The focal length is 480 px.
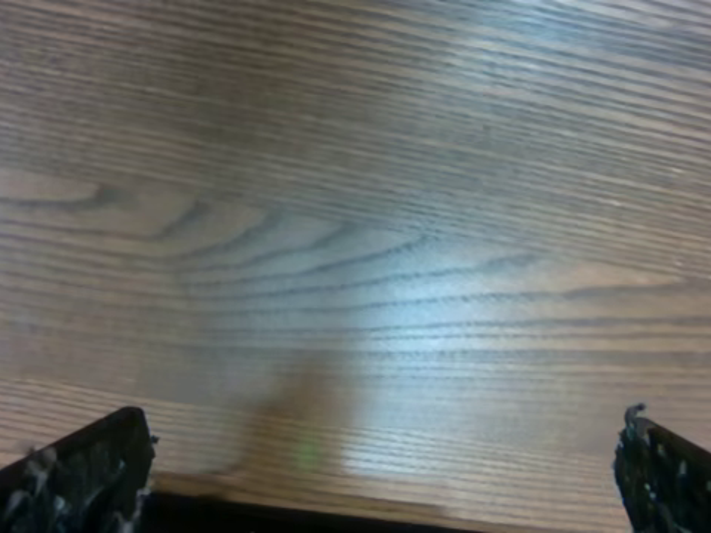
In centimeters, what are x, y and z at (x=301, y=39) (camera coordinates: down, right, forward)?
(-7.9, -1.8, 16.8)

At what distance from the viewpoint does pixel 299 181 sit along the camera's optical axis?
19.4cm

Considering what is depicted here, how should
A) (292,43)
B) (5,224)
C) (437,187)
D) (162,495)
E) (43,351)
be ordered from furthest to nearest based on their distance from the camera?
(162,495)
(43,351)
(5,224)
(437,187)
(292,43)

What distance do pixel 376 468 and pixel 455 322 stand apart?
0.375ft

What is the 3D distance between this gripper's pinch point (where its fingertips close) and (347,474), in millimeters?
210

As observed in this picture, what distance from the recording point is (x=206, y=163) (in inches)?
7.63

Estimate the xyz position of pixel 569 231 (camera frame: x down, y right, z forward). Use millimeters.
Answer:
(-15, 90, 195)

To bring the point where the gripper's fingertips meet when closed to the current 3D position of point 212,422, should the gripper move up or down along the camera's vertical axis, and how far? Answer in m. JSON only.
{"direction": "down", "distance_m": 0.052}

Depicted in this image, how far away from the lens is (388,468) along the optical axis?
28.0cm

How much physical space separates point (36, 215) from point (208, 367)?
10.2cm

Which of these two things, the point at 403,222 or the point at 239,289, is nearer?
the point at 403,222

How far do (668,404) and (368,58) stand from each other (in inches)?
8.93

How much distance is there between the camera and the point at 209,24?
0.552 ft

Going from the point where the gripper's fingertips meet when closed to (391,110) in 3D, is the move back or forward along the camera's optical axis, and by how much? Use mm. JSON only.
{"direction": "forward", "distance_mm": 82}

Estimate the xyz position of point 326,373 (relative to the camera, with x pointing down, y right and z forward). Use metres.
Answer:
(0.054, -0.014, 0.246)

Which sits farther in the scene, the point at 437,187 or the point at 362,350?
the point at 362,350

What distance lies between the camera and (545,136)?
0.177 meters

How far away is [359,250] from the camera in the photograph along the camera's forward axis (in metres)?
0.208

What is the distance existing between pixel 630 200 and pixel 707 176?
0.098 ft

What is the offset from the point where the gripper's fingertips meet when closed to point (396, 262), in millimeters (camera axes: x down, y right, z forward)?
(-36, 12, 115)

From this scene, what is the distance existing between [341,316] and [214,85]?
0.111 meters

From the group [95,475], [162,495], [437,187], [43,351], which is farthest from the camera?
[162,495]

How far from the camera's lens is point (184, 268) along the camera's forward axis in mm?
220

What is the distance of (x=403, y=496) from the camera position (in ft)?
0.958

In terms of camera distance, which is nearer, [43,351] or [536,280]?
[536,280]

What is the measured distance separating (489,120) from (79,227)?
17.6cm

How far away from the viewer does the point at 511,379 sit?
0.238 meters
